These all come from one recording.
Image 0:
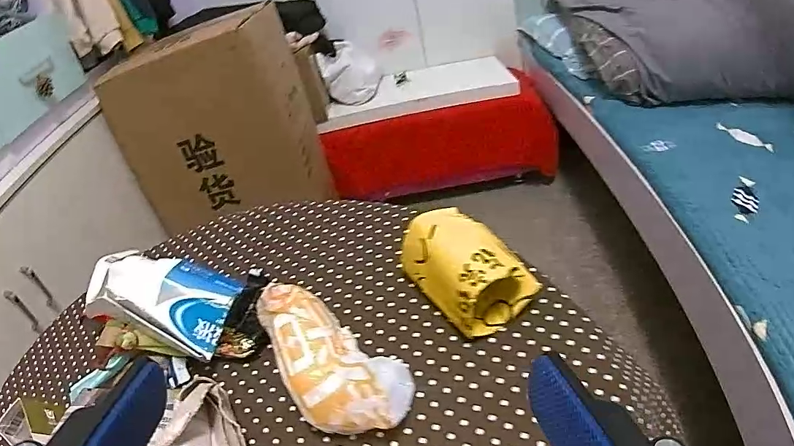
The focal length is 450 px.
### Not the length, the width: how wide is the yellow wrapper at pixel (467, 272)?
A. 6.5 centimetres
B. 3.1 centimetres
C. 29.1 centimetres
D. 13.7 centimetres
A. 6.5 centimetres

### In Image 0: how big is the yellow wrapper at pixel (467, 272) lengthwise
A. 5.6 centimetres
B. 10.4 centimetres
B. 10.4 centimetres

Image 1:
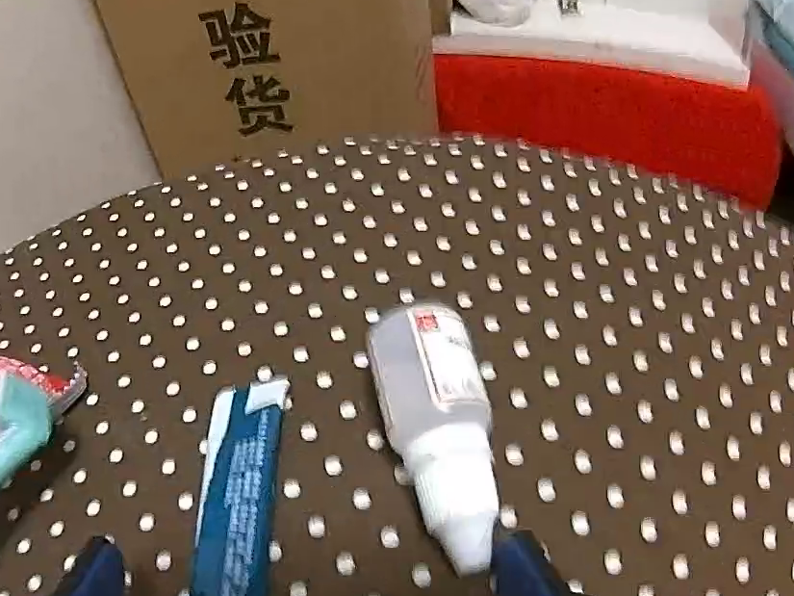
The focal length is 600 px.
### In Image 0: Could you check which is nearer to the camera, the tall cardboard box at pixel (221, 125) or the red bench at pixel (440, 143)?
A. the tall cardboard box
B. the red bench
A. the tall cardboard box

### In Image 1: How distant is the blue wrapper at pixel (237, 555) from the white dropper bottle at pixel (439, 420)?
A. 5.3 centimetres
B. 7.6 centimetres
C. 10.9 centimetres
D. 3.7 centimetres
A. 5.3 centimetres

